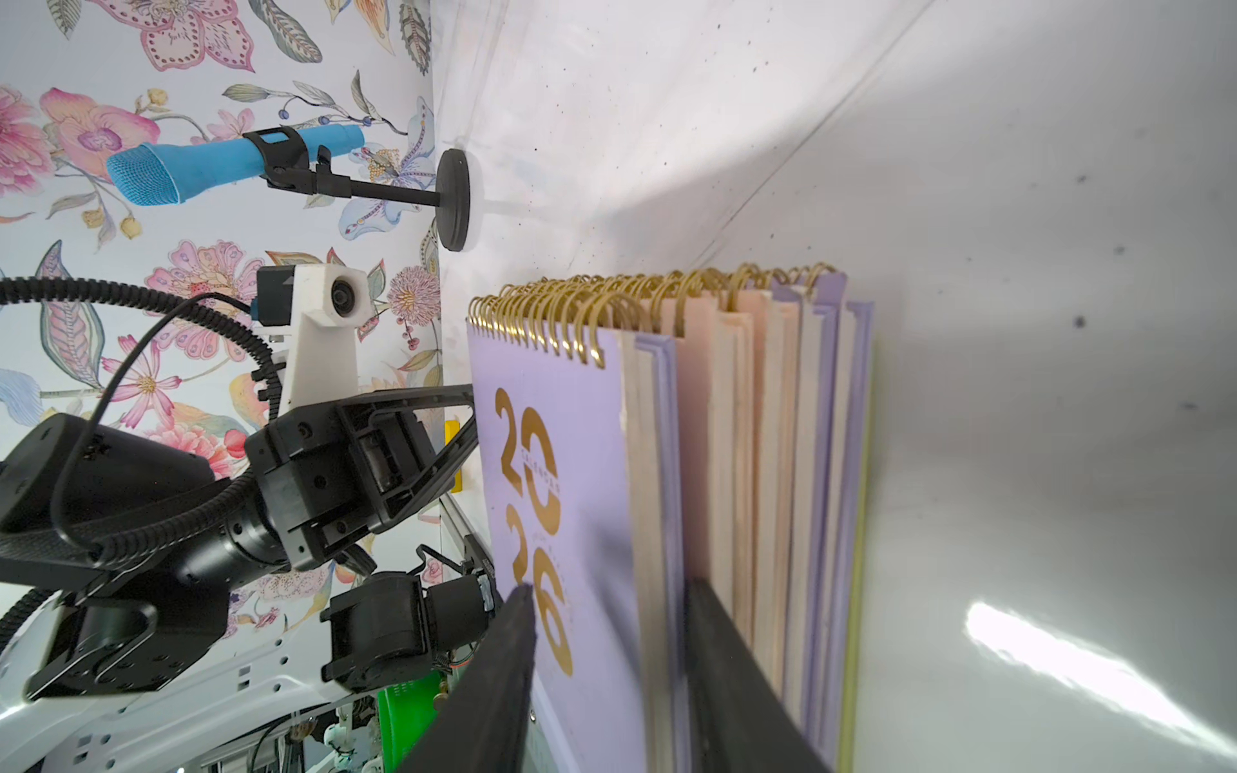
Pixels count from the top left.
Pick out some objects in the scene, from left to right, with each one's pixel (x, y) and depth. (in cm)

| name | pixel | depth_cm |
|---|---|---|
| blue microphone | [147, 174] | 38.0 |
| black microphone stand | [284, 152] | 45.8 |

